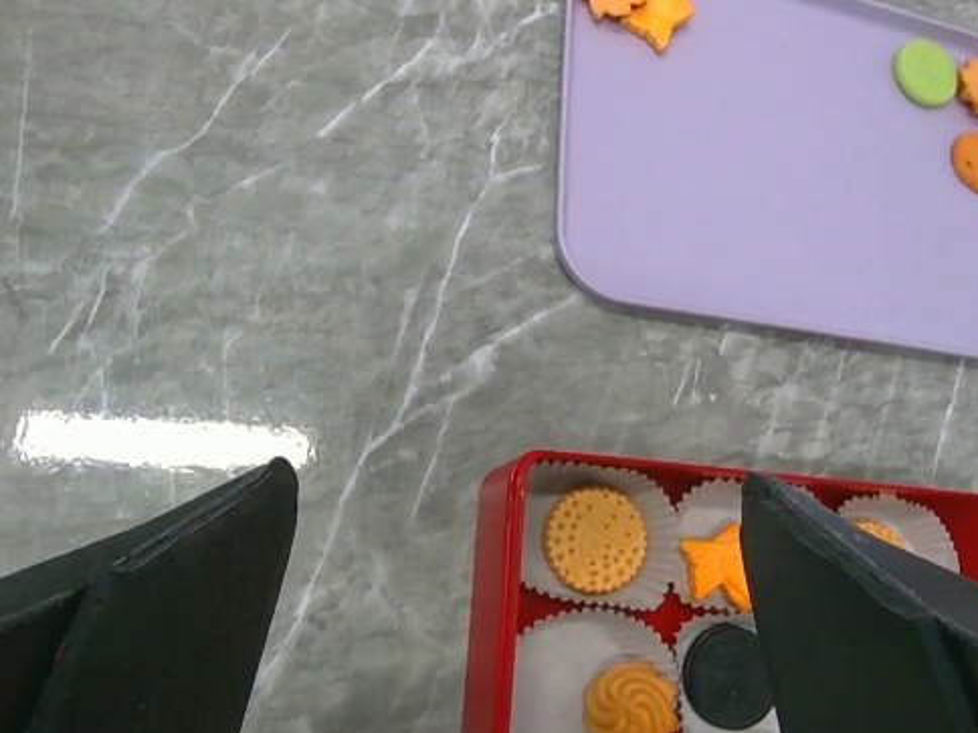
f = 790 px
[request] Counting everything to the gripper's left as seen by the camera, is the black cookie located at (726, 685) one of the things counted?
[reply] no
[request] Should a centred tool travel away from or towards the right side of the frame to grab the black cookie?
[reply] towards
